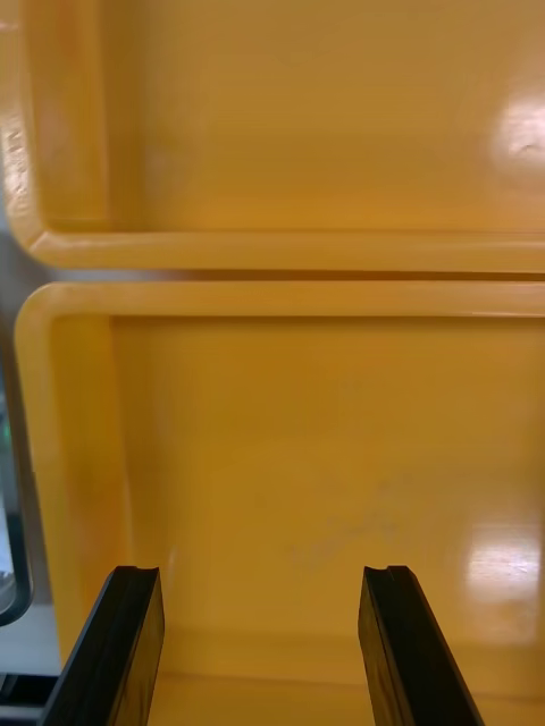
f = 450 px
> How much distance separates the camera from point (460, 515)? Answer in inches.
11.0 inches, roughly.
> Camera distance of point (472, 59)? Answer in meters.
About 0.222 meters.
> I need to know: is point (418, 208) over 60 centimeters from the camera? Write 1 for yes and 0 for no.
0
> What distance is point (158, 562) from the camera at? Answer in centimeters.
30.1 centimeters.
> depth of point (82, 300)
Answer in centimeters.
Somewhere near 19.7 centimeters.
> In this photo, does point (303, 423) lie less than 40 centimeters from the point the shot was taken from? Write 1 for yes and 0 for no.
1
